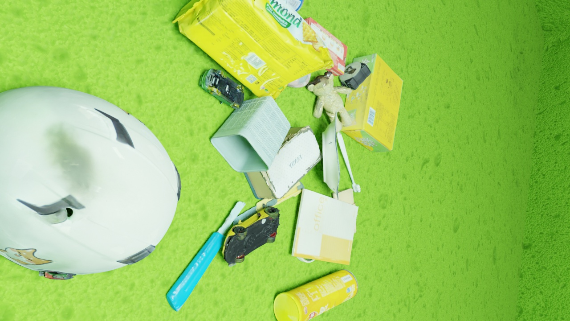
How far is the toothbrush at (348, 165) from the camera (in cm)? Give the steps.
Edges: (337, 132), (358, 192)
True span across the line of sight ≈ 15.6 cm
Span in pixels = √((358 − 337)² + (192 − 132)²) = 64 px
Focal length ≈ 410 px
Distance from the camera = focal length × true span ÷ span in pixels = 410 × 15.6 ÷ 64 = 99.9 cm
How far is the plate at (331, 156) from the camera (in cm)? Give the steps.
Edges: (334, 118), (337, 198)
True span across the line of sight ≈ 17.6 cm
Span in pixels = √((337 − 334)² + (198 − 118)²) = 80 px
Distance from the camera = focal length × true span ÷ span in pixels = 410 × 17.6 ÷ 80 = 90.2 cm
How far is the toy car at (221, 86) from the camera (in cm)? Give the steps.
Edges: (202, 73), (242, 102)
True span across the line of sight ≈ 8.7 cm
Span in pixels = √((242 − 202)² + (102 − 73)²) = 49 px
Distance from the camera = focal length × true span ÷ span in pixels = 410 × 8.7 ÷ 49 = 72.8 cm
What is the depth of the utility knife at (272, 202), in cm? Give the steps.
Edges: (234, 219), (303, 186)
True span across the line of sight ≈ 15.5 cm
Span in pixels = √((303 − 234)² + (219 − 186)²) = 76 px
Distance from the camera = focal length × true span ÷ span in pixels = 410 × 15.5 ÷ 76 = 83.6 cm
